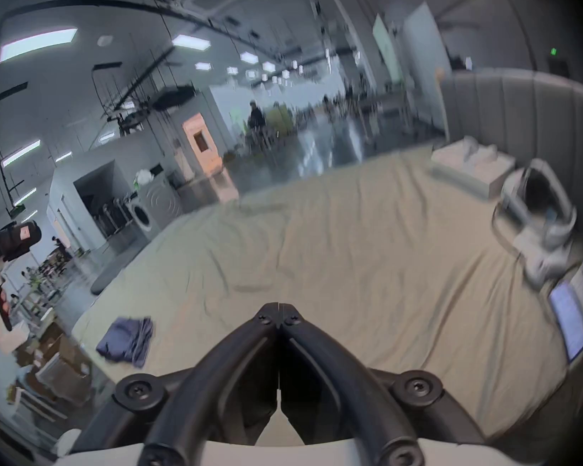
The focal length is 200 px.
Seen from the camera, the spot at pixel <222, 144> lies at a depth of 6.57 m.
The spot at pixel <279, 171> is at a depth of 3.42 m.
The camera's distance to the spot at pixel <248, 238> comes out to 0.73 m.
